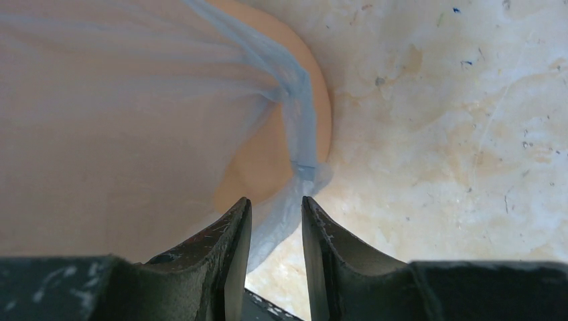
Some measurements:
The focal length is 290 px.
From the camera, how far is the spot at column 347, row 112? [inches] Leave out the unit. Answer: 9.7
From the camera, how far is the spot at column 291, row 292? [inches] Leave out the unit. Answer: 13.4
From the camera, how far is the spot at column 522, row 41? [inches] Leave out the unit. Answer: 6.5
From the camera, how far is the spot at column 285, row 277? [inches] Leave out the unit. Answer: 13.5
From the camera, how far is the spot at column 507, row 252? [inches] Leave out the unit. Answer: 7.5
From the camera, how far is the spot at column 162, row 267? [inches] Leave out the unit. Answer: 2.5
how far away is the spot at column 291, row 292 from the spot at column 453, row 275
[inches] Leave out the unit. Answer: 13.4
